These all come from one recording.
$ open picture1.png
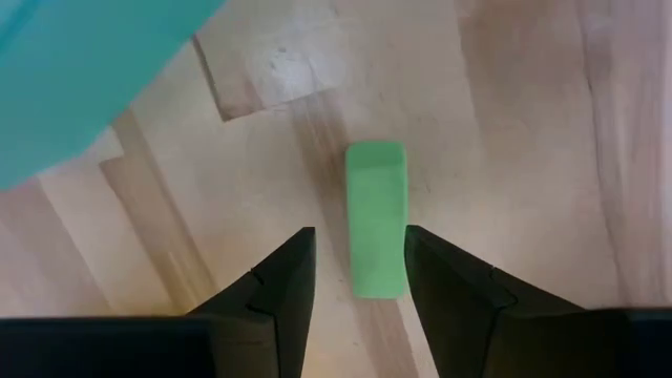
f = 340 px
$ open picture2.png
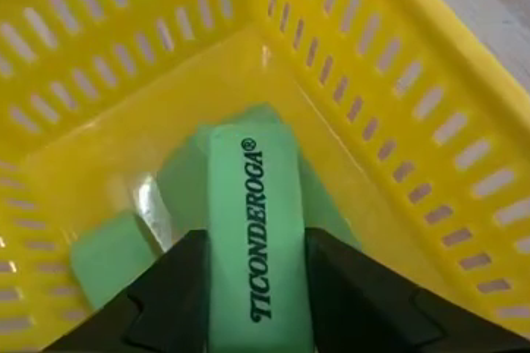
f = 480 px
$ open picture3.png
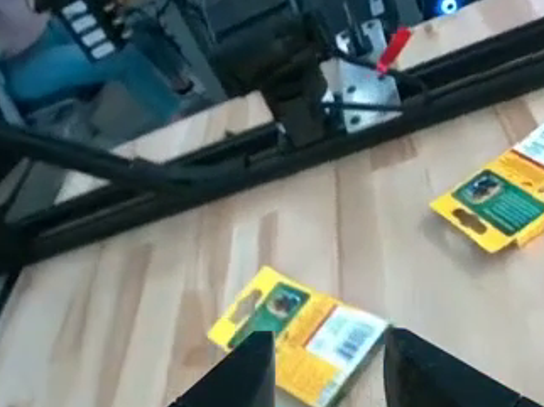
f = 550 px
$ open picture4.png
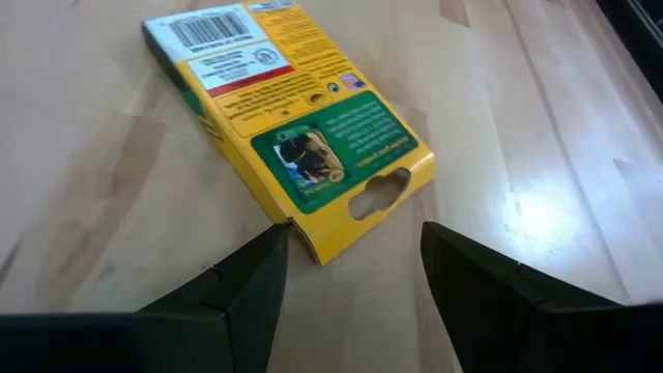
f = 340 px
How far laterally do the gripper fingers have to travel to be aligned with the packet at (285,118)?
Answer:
Left 2.7 centimetres.
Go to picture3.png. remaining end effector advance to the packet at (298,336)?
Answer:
Roughly 23.3 centimetres.
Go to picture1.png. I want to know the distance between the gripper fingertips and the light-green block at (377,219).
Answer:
Roughly 1.7 centimetres.
